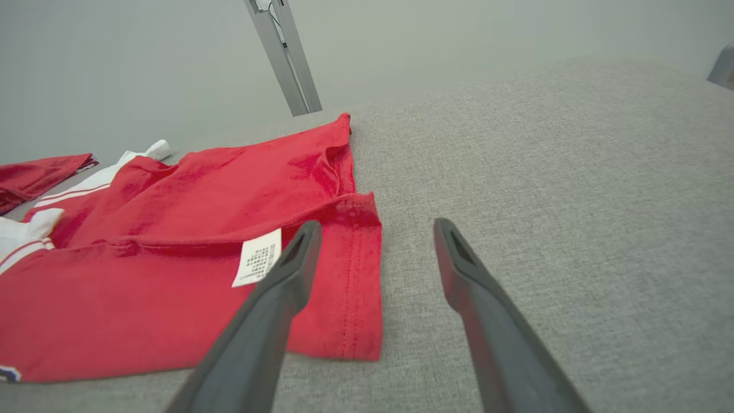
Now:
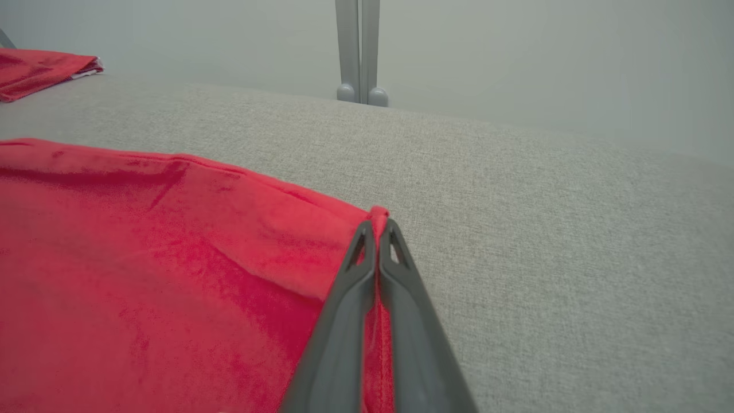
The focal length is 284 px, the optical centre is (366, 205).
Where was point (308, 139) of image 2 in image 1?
[276, 135]
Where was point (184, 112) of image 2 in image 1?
[179, 154]
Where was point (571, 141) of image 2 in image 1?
[464, 78]
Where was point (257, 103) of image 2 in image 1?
[232, 133]
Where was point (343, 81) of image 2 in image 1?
[296, 118]
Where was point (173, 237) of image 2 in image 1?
[200, 203]
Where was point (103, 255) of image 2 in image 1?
[154, 229]
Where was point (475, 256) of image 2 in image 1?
[406, 148]
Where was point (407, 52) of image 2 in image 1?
[337, 76]
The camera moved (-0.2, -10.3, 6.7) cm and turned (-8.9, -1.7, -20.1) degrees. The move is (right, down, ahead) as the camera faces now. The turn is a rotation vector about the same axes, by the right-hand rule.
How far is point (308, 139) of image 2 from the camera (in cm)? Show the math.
In image 1: (276, 135)
Lens distortion: small
Corrected for the turn = (276, 135) rotated by (8.9, 1.7, 20.1) degrees = (319, 60)
Disparity in y = 60 − 139 = -79 px
Pixels from centre = 60 − 205 = -145 px
Depth = (focal length × move down − pixels from centre × move ahead) ÷ disparity = (284 × (-10.3) − (-145) × 6.7) ÷ (-79) = (-2925.2 − (-971.5)) ÷ (-79) = -1953.7 ÷ (-79) = 24.7 cm
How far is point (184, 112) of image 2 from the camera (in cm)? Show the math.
In image 1: (179, 154)
Lens distortion: small
Corrected for the turn = (179, 154) rotated by (8.9, 1.7, 20.1) degrees = (218, 45)
Disparity in y = 45 − 112 = -67 px
Pixels from centre = 45 − 205 = -160 px
Depth = (focal length × move down − pixels from centre × move ahead) ÷ disparity = (284 × (-10.3) − (-160) × 6.7) ÷ (-67) = (-2925.2 − (-1072)) ÷ (-67) = -1853.2 ÷ (-67) = 27.7 cm
